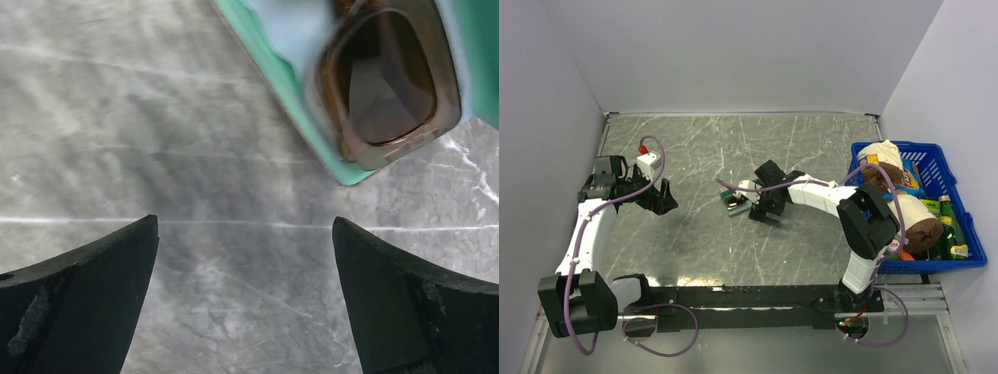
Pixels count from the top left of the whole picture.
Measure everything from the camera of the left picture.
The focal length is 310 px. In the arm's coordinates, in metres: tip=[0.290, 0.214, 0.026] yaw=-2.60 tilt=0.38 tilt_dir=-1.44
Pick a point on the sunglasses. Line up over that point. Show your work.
Sunglasses: pixel (386, 77)
Where the gripper would land: (240, 205)
Error right in the image ≈ 0.052 m
Error up in the image ≈ 0.069 m
Image right, in the arm's axes = (cos(yaw), sin(yaw)) = (cos(-2.60), sin(-2.60)) = (-0.857, -0.516)
Image up, in the arm's axes = (-sin(yaw), cos(yaw)) = (0.516, -0.857)
Move = error right · image right + error up · image up = 0.052 · (-0.857, -0.516) + 0.069 · (0.516, -0.857) = (-0.009, -0.086) m
New position = tip + move = (0.290, 0.214) + (-0.009, -0.086) = (0.281, 0.128) m
Length of the move = √((-0.009)² + (-0.086)²) = 0.086 m
Already lined up (within 0.02 m)? 0.086 ≥ 0.02, so no
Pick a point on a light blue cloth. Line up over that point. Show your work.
Light blue cloth: pixel (285, 27)
Where the gripper would land: (240, 205)
Error right in the image ≈ 0.020 m
Error up in the image ≈ 0.084 m
Image right, in the arm's axes = (cos(yaw), sin(yaw)) = (cos(-2.60), sin(-2.60)) = (-0.857, -0.516)
Image up, in the arm's axes = (-sin(yaw), cos(yaw)) = (0.516, -0.857)
Move = error right · image right + error up · image up = 0.020 · (-0.857, -0.516) + 0.084 · (0.516, -0.857) = (0.026, -0.082) m
New position = tip + move = (0.290, 0.214) + (0.026, -0.082) = (0.316, 0.132) m
Length of the move = √(0.026² + (-0.082)²) = 0.086 m
Already lined up (within 0.02 m)? 0.086 ≥ 0.02, so no
